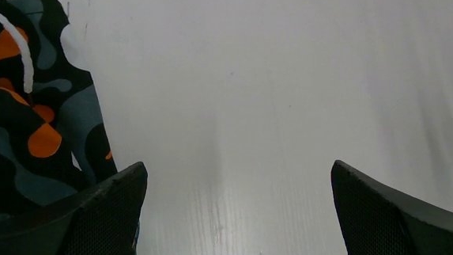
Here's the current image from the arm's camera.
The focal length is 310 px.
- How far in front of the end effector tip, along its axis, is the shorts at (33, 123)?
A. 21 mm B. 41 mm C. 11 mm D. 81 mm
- A
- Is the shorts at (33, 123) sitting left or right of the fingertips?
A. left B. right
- A
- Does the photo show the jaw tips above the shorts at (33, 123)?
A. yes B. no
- B
